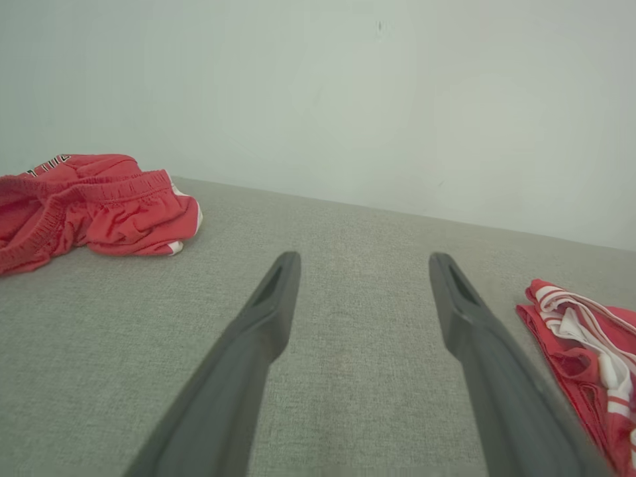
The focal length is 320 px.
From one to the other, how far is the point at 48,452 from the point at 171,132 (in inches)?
22.21

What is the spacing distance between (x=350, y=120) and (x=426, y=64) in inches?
6.26

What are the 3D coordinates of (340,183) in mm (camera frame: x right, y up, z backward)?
(47, 111, -647)

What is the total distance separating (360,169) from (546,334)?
0.46 m

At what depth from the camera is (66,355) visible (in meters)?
0.21

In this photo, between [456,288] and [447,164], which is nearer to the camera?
[456,288]

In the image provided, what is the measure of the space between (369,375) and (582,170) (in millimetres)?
686

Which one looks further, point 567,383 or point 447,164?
point 447,164

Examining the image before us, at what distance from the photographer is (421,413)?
193 mm

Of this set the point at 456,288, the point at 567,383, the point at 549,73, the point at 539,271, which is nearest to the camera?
the point at 456,288

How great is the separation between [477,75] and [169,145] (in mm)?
574

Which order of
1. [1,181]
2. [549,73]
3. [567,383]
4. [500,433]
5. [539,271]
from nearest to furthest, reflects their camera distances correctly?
[500,433]
[567,383]
[1,181]
[539,271]
[549,73]

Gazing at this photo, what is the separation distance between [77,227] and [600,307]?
0.45 meters

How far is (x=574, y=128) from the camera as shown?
22.43 inches

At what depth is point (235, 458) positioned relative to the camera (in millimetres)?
62

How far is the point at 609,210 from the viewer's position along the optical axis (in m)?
0.64

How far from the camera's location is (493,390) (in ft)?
0.20

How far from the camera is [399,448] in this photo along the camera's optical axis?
0.18 metres

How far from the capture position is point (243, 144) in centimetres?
62.3

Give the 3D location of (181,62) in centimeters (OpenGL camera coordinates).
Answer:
(-22.7, 29.6, -56.8)

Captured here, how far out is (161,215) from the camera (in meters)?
0.29

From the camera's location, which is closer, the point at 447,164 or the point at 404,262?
the point at 404,262

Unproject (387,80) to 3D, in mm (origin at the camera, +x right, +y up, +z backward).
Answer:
(121, 277, -559)
